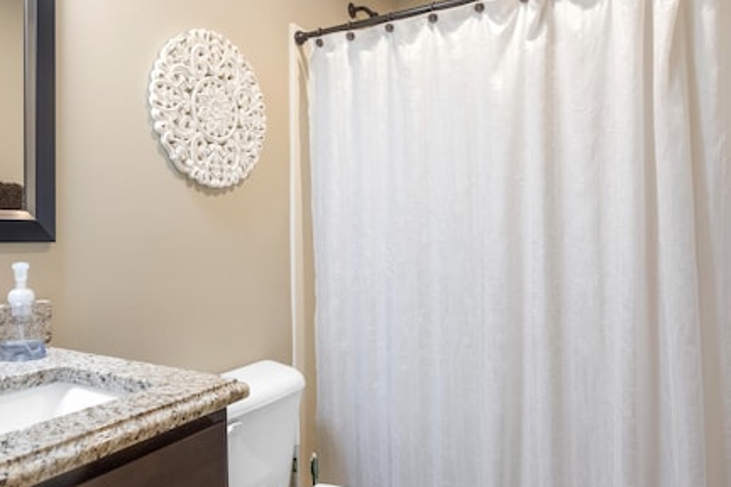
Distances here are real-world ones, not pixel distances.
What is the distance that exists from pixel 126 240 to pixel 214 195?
33 cm

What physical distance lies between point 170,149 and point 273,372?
2.37ft

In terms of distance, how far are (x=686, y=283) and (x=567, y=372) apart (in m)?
0.41

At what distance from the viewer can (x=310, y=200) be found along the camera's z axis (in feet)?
6.59

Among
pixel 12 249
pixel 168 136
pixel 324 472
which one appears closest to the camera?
pixel 12 249

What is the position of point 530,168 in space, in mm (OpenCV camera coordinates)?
(495, -226, 1585)

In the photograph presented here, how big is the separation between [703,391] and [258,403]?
1.19 m

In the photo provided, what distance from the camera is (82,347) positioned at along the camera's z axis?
1.22 m

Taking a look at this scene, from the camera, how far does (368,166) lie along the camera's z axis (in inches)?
73.2

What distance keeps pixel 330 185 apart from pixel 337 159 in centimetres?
10

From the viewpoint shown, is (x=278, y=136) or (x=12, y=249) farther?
(x=278, y=136)

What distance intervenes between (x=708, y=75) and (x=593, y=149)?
1.06 feet

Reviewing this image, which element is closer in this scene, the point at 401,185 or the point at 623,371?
the point at 623,371

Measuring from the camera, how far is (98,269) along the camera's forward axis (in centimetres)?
127

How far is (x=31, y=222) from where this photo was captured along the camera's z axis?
1.12 metres

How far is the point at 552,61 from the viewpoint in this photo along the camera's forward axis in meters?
1.58

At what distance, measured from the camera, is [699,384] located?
1.38 meters

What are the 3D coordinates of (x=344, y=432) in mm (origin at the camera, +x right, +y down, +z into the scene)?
(-81, 706, 1936)

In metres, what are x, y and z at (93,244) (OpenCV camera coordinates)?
(-0.66, 0.00, 1.25)

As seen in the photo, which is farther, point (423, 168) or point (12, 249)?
point (423, 168)

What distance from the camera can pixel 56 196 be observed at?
1.18m

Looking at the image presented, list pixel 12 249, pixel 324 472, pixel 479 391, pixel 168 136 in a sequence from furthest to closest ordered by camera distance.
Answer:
pixel 324 472 → pixel 479 391 → pixel 168 136 → pixel 12 249

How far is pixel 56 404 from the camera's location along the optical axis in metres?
0.99
